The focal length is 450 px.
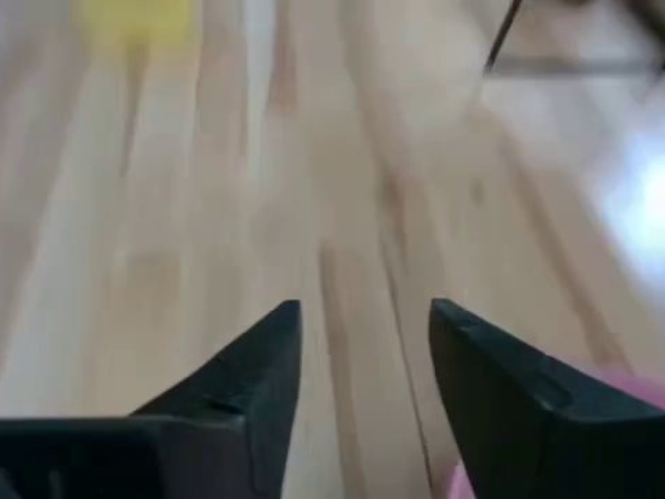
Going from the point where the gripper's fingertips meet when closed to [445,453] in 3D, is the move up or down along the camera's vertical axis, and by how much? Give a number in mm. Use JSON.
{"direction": "down", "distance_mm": 90}

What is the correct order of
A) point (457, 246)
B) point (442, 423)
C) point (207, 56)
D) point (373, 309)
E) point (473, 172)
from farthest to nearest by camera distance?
point (207, 56) > point (473, 172) > point (457, 246) > point (373, 309) > point (442, 423)

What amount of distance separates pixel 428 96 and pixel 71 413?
36.0cm

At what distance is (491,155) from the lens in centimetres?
37.0

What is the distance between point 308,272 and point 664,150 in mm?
339

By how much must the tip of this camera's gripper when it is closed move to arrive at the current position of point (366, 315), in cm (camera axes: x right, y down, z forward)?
(1.1, 2.2, 17.1)

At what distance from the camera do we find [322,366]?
0.851 ft

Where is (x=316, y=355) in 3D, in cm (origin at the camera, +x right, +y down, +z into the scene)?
(-0.9, 6.1, 26.3)

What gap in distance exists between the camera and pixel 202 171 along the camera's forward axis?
0.33 meters

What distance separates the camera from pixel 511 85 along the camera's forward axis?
1.403 feet

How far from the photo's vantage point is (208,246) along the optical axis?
0.30 metres

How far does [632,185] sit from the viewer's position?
366 mm

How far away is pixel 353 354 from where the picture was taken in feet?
0.87

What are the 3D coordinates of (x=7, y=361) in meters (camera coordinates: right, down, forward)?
(-0.178, 0.061, 0.245)

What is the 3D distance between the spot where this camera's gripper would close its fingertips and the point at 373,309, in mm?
175

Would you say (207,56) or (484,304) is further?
(207,56)

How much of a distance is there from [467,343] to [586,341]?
24.4 centimetres

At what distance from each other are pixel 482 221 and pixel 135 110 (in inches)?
11.22

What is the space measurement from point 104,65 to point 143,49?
0.128 feet

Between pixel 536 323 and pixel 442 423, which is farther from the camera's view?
pixel 536 323

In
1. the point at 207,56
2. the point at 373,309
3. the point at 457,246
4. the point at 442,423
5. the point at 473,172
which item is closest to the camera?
the point at 442,423

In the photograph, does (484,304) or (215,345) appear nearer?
(215,345)

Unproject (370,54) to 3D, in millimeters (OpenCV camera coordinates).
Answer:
(37, -187, 435)

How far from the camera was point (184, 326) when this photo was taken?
0.871 ft

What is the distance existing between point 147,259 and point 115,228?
35 millimetres

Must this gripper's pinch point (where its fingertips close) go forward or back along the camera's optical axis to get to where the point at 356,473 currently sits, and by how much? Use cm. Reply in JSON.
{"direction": "forward", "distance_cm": 12.1}

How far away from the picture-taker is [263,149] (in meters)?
0.35
